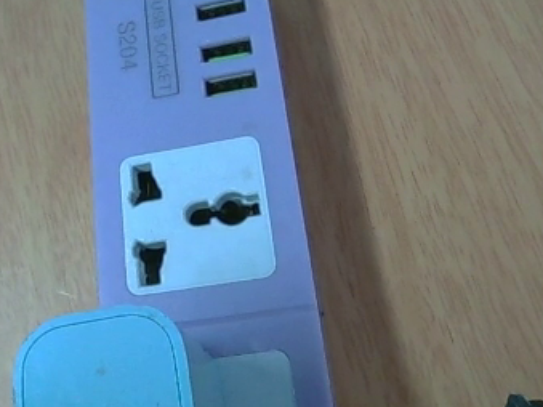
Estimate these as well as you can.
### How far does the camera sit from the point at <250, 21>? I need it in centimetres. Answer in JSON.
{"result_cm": 15.9}

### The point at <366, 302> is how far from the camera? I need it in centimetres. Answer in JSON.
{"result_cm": 16.4}

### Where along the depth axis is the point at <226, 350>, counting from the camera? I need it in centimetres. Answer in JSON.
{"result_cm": 13.3}

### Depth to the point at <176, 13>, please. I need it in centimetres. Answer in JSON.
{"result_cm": 16.2}

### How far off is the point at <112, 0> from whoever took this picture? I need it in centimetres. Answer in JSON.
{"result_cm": 16.6}

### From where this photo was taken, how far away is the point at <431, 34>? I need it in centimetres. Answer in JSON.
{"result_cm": 18.6}

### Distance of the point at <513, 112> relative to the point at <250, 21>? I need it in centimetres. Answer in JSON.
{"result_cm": 7.5}

